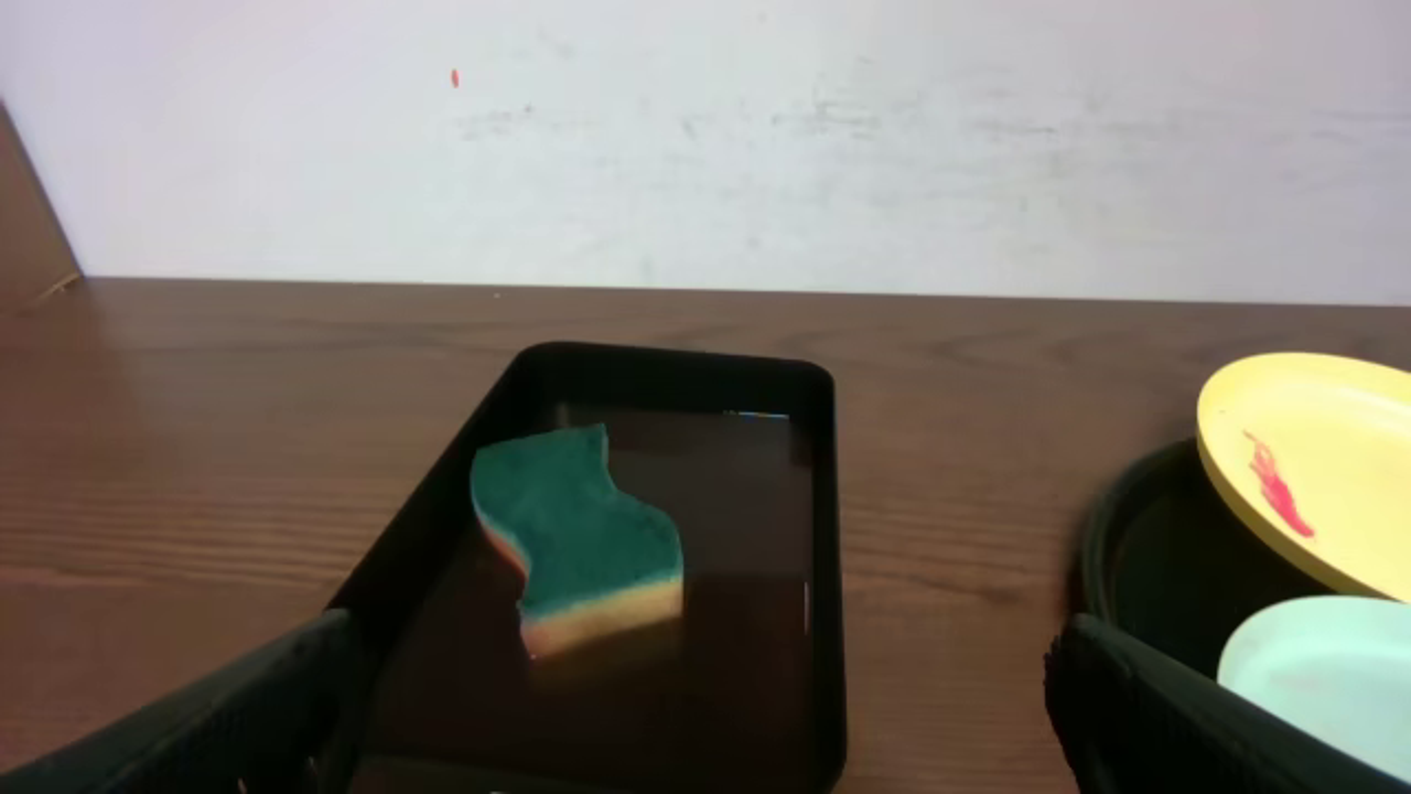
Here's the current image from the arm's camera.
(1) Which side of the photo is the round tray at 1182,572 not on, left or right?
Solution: left
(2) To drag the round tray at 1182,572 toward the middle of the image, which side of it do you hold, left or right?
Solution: left
